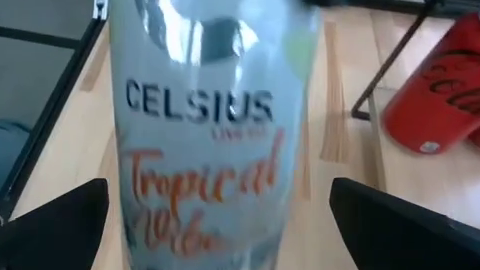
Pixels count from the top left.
L/R offset from the fingertips to the red can at pixel (459, 88): 0.179 m right
fingers to the red can at pixel (459, 88) forward along the gripper's axis: 0.134 m
the red can at pixel (459, 88) up/down from approach axis (gripper frame): 0.009 m up
